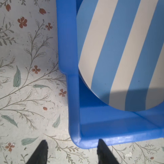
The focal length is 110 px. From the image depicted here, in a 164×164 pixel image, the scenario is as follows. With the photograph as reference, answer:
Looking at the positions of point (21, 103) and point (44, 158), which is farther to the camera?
point (21, 103)

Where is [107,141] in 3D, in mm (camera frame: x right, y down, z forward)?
(27, 61, 128)

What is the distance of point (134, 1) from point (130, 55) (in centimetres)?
7.8

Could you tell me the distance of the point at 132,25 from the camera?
0.605ft

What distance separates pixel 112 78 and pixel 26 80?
14.6 centimetres

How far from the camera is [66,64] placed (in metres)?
0.114

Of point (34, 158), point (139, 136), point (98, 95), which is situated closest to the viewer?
point (34, 158)

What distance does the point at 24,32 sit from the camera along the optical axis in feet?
0.621

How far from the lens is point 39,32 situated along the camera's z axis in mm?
195

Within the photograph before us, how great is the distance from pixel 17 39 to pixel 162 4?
24.7cm

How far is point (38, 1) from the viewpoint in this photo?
0.191 m

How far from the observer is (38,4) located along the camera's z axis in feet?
0.629

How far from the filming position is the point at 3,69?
0.185 m

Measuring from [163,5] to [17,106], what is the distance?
294 millimetres

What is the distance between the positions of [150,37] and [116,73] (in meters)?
0.081

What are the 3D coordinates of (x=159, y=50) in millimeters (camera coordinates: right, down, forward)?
(126, -48, 199)

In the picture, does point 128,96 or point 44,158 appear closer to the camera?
point 44,158

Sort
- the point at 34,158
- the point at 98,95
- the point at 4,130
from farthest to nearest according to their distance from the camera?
the point at 4,130
the point at 98,95
the point at 34,158

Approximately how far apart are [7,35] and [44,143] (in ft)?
0.604

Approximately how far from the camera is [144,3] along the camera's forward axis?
0.188 m

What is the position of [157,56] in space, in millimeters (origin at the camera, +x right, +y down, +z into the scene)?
(122, -39, 199)

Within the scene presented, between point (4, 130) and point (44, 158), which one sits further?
point (4, 130)

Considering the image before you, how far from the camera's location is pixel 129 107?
18.5 centimetres
